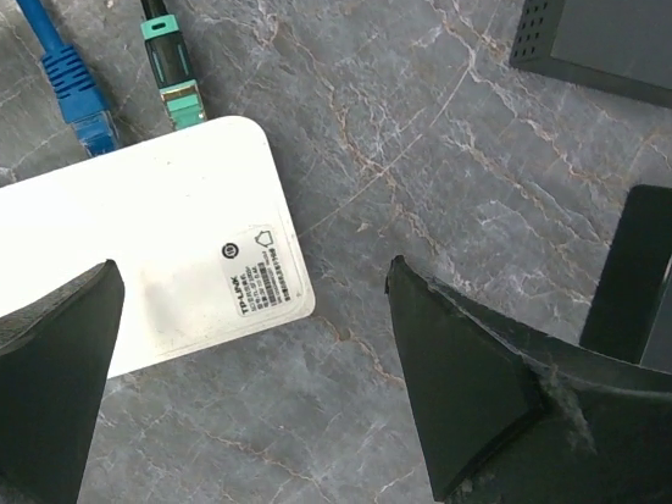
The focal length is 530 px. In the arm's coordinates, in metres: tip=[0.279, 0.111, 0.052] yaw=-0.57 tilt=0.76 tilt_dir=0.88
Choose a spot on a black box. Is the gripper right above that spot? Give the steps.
Black box: pixel (648, 25)
Going straight down, the gripper lands at: (247, 257)
Error right in the image ≈ 0.130 m
Error up in the image ≈ 0.075 m
Image right, in the arm's axes = (cos(yaw), sin(yaw)) = (cos(-0.57), sin(-0.57)) = (0.842, -0.540)
Image up, in the arm's axes = (-sin(yaw), cos(yaw)) = (0.540, 0.842)
Move = error right * image right + error up * image up = 0.130 * (0.842, -0.540) + 0.075 * (0.540, 0.842) = (0.150, -0.007) m
Goal = tip + move = (0.279, 0.111) + (0.150, -0.007) = (0.429, 0.104) m
Length of the move = sqrt(0.150^2 + (-0.007)^2) = 0.150 m
Lined up (within 0.02 m)? 0.150 >= 0.02, so no
